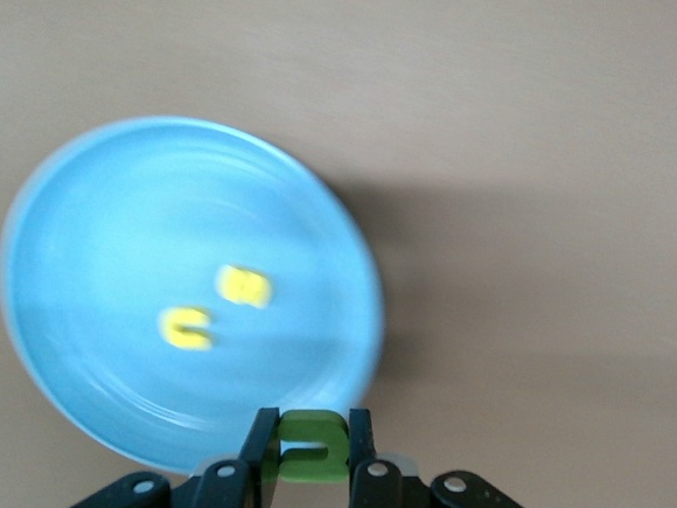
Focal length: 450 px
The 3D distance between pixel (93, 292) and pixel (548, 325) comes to 254mm.
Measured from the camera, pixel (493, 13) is 214mm away.
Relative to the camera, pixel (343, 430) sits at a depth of 154mm.
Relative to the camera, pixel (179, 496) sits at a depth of 112mm.
